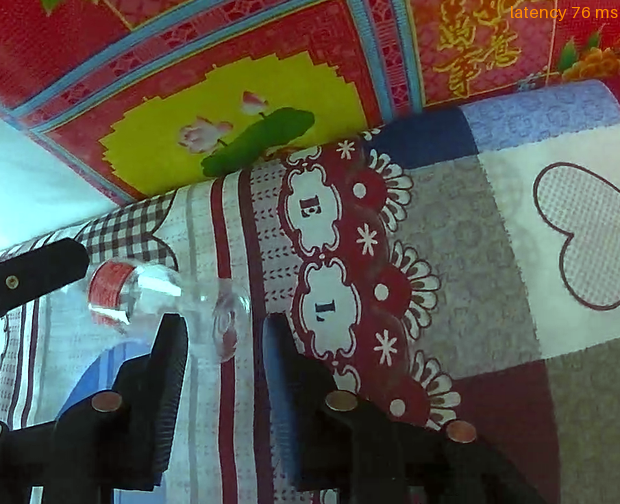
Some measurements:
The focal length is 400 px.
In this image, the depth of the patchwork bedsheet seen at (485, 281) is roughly 14.0 centimeters.
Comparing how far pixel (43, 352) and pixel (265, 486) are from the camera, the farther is pixel (43, 352).
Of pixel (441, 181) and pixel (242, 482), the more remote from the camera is pixel (441, 181).
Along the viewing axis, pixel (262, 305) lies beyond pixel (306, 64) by 2.9 centimeters.
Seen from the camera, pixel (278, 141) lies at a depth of 17.2 centimeters.
